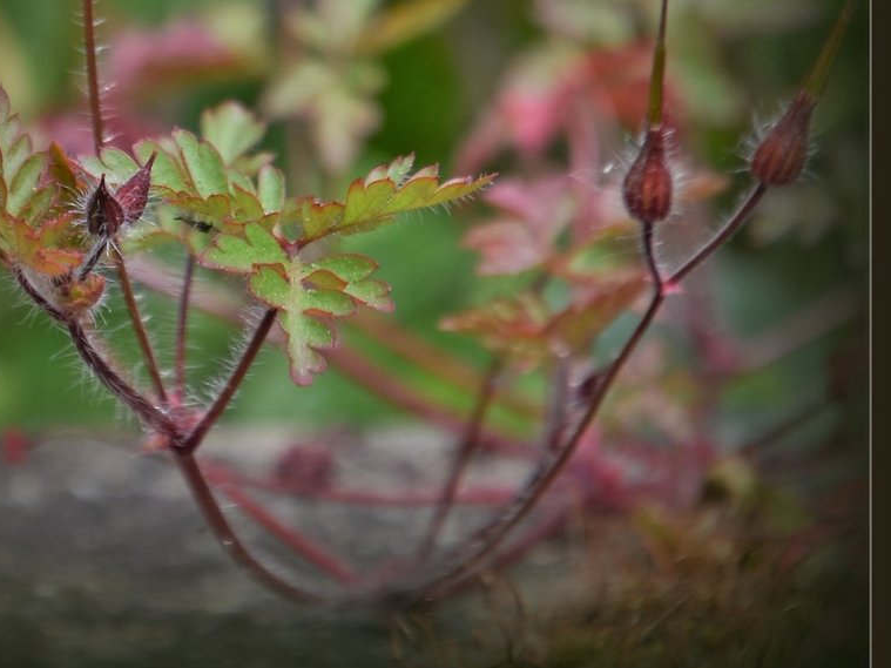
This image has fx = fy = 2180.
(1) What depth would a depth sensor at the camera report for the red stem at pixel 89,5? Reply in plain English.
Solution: The red stem at pixel 89,5 lies at roughly 17.8 cm from the camera.
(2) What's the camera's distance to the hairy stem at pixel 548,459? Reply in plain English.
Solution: Judging by eye, the hairy stem at pixel 548,459 is 19.7 cm from the camera.
